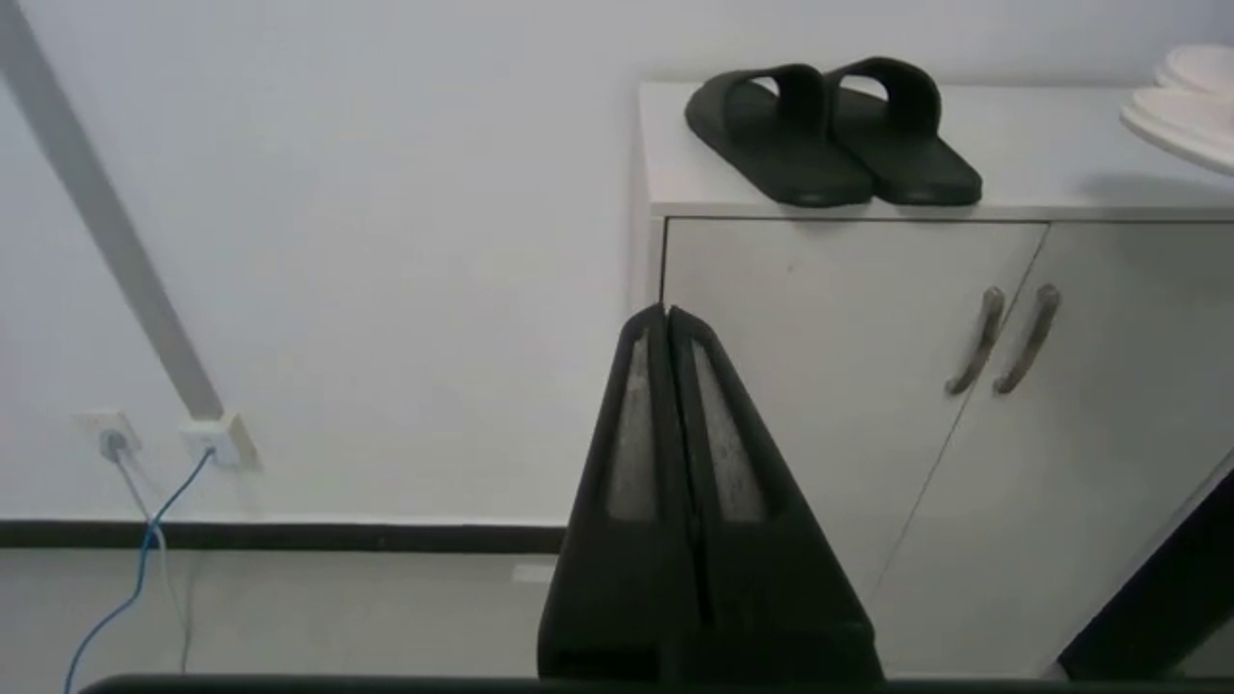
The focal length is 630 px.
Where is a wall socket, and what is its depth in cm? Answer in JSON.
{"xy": [220, 434], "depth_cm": 77.1}
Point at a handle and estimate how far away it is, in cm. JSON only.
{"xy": [1047, 295], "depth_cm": 38.5}
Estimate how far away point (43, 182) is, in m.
0.599
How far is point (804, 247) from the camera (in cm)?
36.2
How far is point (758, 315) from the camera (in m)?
0.389
